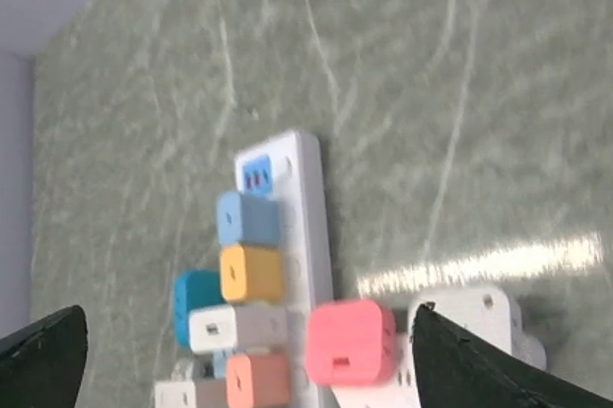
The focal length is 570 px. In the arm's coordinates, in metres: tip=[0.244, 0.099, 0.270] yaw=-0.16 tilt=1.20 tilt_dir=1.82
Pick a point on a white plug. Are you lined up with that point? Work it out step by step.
White plug: pixel (247, 326)
Where the gripper would land if lowered vertically: (583, 327)
Offset right in the image ≈ -0.204 m
Offset up in the image ≈ 0.002 m
Image right, in the arm's axes = (cos(yaw), sin(yaw)) = (cos(-0.16), sin(-0.16)) = (0.987, -0.159)
Image up, in the arm's axes = (-sin(yaw), cos(yaw)) = (0.159, 0.987)
Move = offset right × image right + offset up × image up = -0.204 × (0.987, -0.159) + 0.002 × (0.159, 0.987) = (-0.201, 0.034) m
Target = tip + move = (0.244, 0.099) + (-0.201, 0.034) = (0.043, 0.133) m
Distance to move = √((-0.201)² + 0.034²) = 0.204 m
Lined up (within 0.02 m)? 0.204 ≥ 0.02, so no
